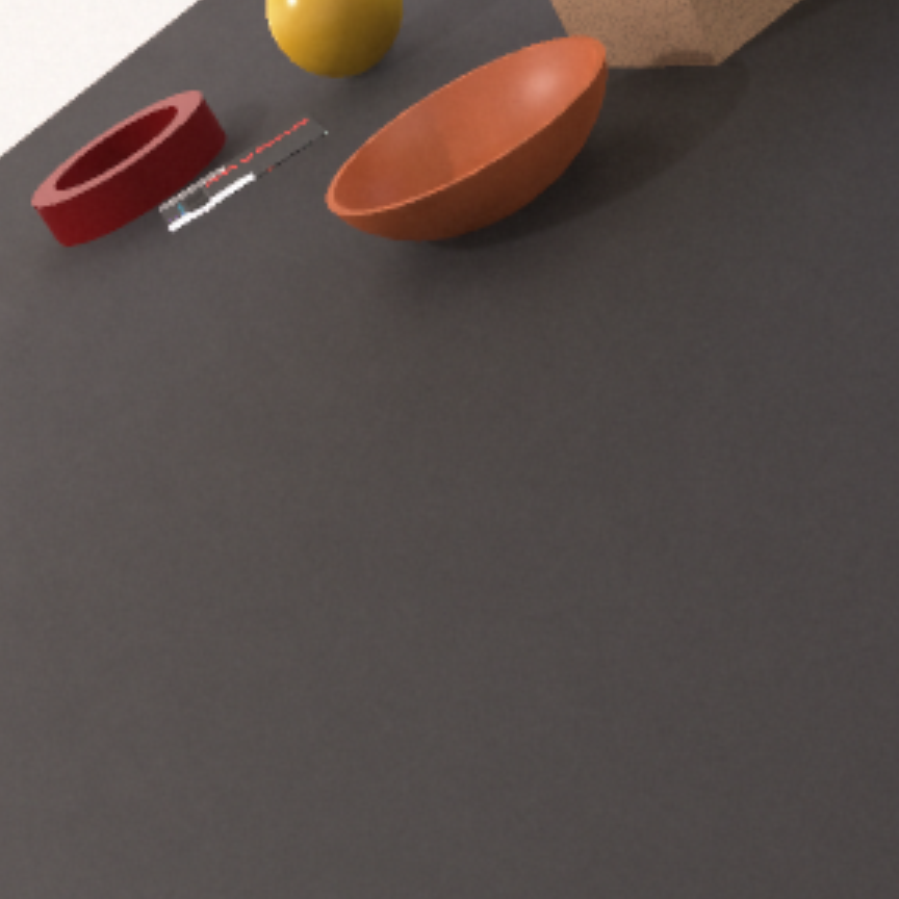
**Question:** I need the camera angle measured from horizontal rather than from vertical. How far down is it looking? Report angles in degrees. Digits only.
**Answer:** 25

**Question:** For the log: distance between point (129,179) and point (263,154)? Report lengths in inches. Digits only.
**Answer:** 2.8

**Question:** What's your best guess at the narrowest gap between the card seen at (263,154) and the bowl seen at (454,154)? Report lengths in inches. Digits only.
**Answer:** 6.0

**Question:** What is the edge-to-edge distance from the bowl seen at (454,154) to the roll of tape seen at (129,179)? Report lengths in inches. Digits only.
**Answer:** 9.0

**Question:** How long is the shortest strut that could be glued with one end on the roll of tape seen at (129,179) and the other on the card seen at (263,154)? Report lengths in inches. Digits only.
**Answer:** 0.3

